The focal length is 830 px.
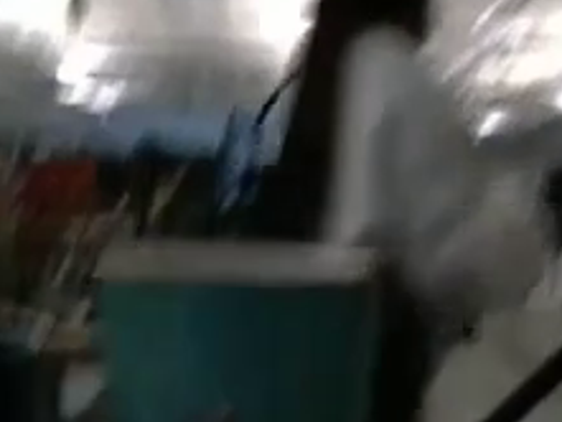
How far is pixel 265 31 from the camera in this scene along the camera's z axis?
4.751 meters

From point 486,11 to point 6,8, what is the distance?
2.537m

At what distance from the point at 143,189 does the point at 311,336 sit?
4453mm

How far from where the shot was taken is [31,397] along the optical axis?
29.3cm

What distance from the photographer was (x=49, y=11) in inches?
184.62

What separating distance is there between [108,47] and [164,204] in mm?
897

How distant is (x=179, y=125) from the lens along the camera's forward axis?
469.5 cm

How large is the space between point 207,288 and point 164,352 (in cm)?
2.5

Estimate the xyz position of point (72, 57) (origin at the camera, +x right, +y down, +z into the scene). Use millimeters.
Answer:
(-1094, -807, 4700)

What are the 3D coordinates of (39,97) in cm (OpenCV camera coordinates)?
(-126.5, -58.6, 467.4)

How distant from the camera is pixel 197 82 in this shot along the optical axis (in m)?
4.726

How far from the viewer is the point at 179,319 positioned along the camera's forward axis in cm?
25.0

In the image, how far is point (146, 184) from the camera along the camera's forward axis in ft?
15.248

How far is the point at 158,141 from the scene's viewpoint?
468.0 centimetres

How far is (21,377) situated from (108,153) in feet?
14.672

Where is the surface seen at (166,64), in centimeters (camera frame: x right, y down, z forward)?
(-60.4, -78.4, 473.0)

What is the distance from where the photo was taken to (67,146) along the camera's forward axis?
4.658 metres
